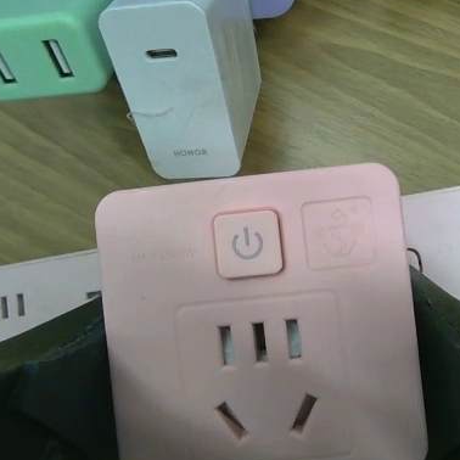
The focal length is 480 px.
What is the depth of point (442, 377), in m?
0.09
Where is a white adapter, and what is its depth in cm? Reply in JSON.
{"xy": [177, 31], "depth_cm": 12.8}
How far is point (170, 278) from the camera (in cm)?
9.4
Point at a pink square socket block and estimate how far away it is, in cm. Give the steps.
Pixel: (258, 304)
Opposite edges: (109, 348), (412, 315)
Size in pixels = √((412 - 109)² + (348 - 315)²) = 305 px
Actual size ≈ 6.1 cm
Distance = focal length · actual size / size in pixels = 480 · 6.1 / 305 = 9.6 cm
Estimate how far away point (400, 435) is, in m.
0.09
